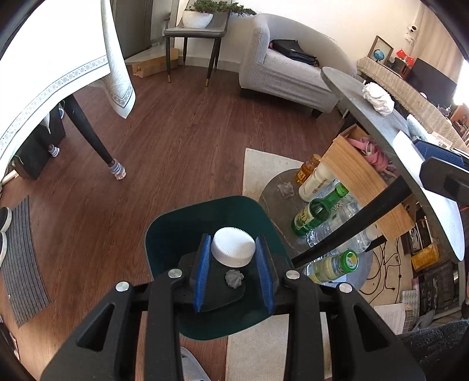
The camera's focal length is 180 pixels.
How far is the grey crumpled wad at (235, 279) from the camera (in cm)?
49.3
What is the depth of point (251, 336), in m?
0.42
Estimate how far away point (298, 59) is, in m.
0.90
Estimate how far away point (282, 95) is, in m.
1.00
